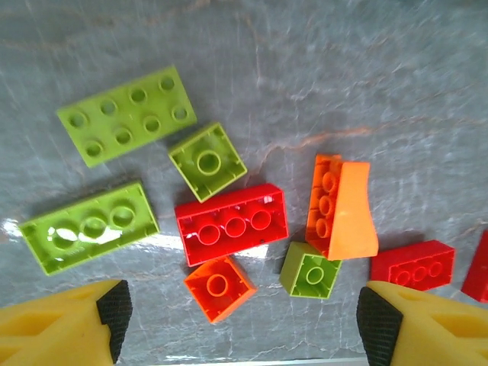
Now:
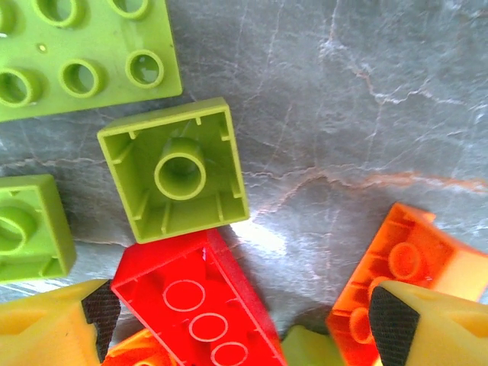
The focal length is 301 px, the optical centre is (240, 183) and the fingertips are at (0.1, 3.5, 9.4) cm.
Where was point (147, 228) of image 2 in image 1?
[201, 193]
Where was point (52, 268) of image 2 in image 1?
[150, 230]
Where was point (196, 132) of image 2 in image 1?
[209, 139]
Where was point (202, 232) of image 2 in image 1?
[228, 187]
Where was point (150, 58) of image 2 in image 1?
[181, 108]
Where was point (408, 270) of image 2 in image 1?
[331, 186]
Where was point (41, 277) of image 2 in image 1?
[146, 236]
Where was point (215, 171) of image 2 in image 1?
[222, 157]
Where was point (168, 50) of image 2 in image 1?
[187, 102]
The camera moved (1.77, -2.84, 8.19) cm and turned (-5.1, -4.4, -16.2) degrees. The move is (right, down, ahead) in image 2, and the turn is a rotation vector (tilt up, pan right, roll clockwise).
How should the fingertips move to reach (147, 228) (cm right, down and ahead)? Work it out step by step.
In image 1: (201, 193)
Lens distortion: small
Without the rotation = (201, 193) rotated by (5.1, 4.4, 16.2) degrees = (226, 159)
Parallax in x = 226 − 147 = 79 px
Pixels from centre = 226 − 240 = -14 px
Depth = (focal length × move right − pixels from centre × move ahead) / parallax = (301 × 1.77 − (-14) × 8.19) / 79 = (532.77 − (-114.66)) / 79 = 647.43 / 79 = 8.2 cm
Right of the camera = (x − centre x) × depth / focal length = (147 − 240) × 8.2 / 301 = -2.5 cm
Down from the camera = (y − centre y) × depth / focal length = (228 − 183) × 8.2 / 301 = 1.2 cm
From the fingertips = (right, down, depth) − fingertips = (-2.5, 1.2, 8.2) − (0.1, 3.5, 9.4) = (-2.6, -2.3, -1.2) cm
Would closing now pinch that exact spot? no
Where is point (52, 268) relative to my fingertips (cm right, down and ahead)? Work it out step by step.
In image 1: (150, 230)
Lens distortion: small
Without the rotation = (150, 230) rotated by (5.1, 4.4, 16.2) degrees = (169, 180)
Parallax in x = 169 − 52 = 117 px
Pixels from centre = 169 − 240 = -71 px
Depth = (focal length × move right − pixels from centre × move ahead) / parallax = (301 × 1.77 − (-71) × 8.19) / 117 = (532.77 − (-581.49)) / 117 = 1114.26 / 117 = 9.5 cm
Right of the camera = (x − centre x) × depth / focal length = (52 − 240) × 9.5 / 301 = -5.9 cm
Down from the camera = (y − centre y) × depth / focal length = (268 − 183) × 9.5 / 301 = 2.7 cm
From the fingertips = (right, down, depth) − fingertips = (-5.9, 2.7, 9.5) − (0.1, 3.5, 9.4) = (-6.0, -0.8, 0.1) cm
Would closing now pinch that exact spot? no
